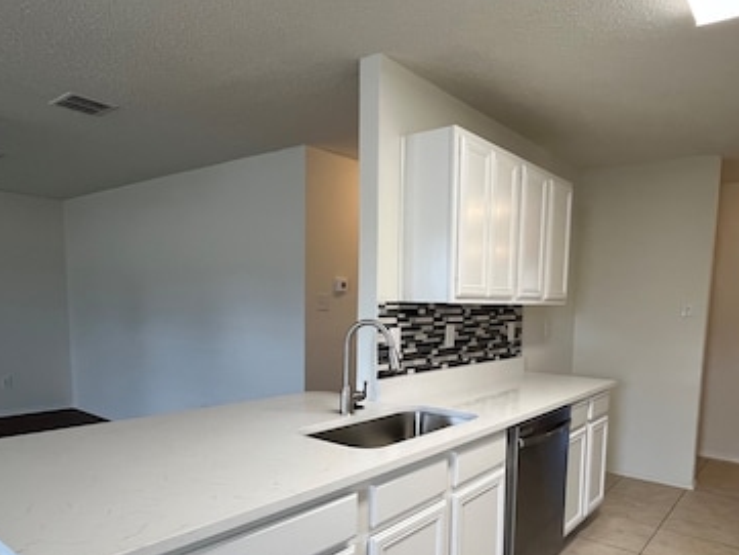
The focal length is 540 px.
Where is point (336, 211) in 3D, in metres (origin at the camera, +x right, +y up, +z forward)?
(-0.23, 0.47, 4.28)

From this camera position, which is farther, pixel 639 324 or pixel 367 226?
pixel 639 324

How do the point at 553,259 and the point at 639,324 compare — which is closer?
the point at 553,259

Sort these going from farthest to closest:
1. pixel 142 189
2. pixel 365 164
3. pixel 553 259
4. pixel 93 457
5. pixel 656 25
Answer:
pixel 142 189
pixel 553 259
pixel 365 164
pixel 656 25
pixel 93 457

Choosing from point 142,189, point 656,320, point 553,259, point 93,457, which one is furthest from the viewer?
point 142,189

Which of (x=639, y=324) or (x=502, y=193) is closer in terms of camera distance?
(x=502, y=193)

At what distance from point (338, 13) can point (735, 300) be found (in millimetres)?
4091

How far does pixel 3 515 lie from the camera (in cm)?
117

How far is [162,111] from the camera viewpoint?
342 centimetres

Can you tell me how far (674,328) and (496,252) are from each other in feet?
6.70

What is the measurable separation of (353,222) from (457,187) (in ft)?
6.75

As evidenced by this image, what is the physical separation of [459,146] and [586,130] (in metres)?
1.35

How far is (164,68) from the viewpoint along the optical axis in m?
2.79

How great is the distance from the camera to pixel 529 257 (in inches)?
117

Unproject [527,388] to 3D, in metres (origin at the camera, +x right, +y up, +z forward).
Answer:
(0.92, -0.64, 3.00)

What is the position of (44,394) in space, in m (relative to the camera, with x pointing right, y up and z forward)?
(-3.68, -1.38, 6.41)

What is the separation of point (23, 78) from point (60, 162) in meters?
2.01

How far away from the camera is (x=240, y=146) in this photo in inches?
165

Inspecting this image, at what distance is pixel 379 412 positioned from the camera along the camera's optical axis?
2.26 meters

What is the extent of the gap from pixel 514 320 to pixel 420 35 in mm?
1931

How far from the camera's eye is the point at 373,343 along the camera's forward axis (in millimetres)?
2488

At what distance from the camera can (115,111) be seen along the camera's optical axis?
3467 mm

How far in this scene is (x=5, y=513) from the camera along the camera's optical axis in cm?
118
